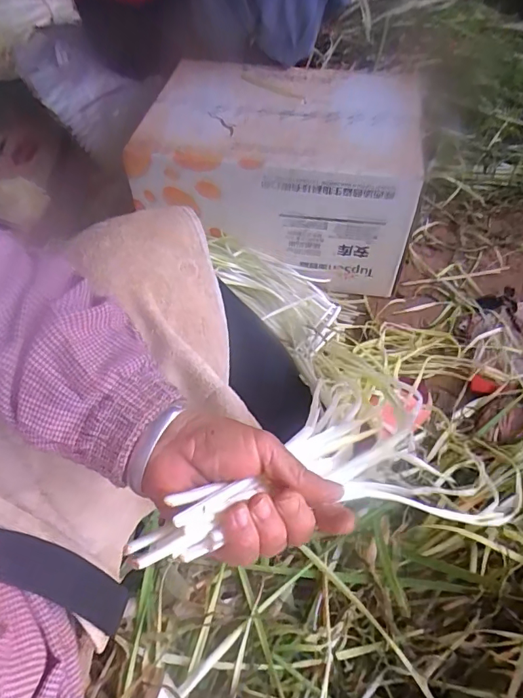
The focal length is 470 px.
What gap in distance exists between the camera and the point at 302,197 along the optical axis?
683 millimetres

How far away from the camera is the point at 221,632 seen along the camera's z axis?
42.2 centimetres

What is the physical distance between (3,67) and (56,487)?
4.743 feet

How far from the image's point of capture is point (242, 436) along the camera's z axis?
0.843 feet

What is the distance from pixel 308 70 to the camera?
0.808m

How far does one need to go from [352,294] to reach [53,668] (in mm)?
665

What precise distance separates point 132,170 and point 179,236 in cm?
40.1

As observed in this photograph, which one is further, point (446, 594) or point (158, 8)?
point (158, 8)

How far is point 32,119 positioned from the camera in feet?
3.714

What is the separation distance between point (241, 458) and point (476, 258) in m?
0.776

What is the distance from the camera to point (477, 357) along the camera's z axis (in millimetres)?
717

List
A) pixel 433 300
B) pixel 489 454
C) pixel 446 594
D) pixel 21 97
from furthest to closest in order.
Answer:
pixel 21 97 → pixel 433 300 → pixel 489 454 → pixel 446 594

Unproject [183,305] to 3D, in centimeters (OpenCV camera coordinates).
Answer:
(-5.8, -3.3, 35.1)

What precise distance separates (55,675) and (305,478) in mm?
184

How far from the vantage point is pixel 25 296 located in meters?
0.271

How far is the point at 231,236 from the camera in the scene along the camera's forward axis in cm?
74.4

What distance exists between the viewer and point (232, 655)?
407 mm

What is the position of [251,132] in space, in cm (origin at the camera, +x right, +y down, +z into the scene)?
(-1.7, -36.4, 79.0)

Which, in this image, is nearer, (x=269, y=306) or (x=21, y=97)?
(x=269, y=306)

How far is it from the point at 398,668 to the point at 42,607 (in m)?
0.321

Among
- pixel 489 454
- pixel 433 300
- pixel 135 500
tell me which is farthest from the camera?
pixel 433 300

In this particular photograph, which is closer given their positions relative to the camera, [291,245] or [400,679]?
[400,679]

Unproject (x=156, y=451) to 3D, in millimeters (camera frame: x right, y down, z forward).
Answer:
(-59, 57, 264)
